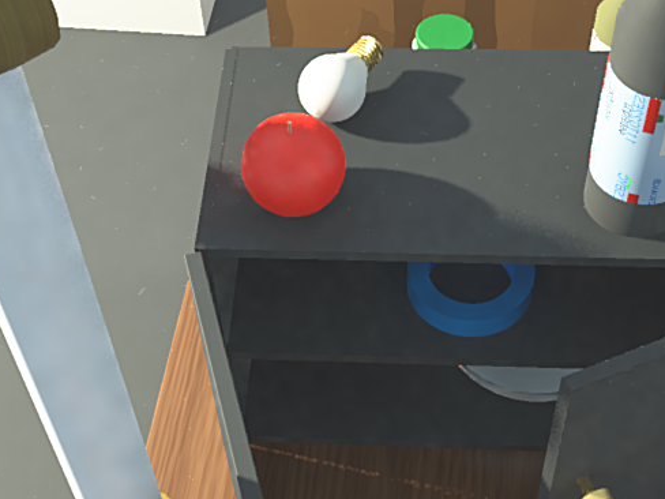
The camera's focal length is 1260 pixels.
| viewer distance to point [653, 443] | 1028 millimeters |
| the bulb at [339, 81] camera distance | 1027 millimeters |
| camera depth of point [186, 176] | 2370 millimeters |
| point [200, 3] depth estimate | 2542 millimeters |
| point [528, 194] camera distance | 1012 millimeters |
| camera range to point [582, 104] | 1070 millimeters |
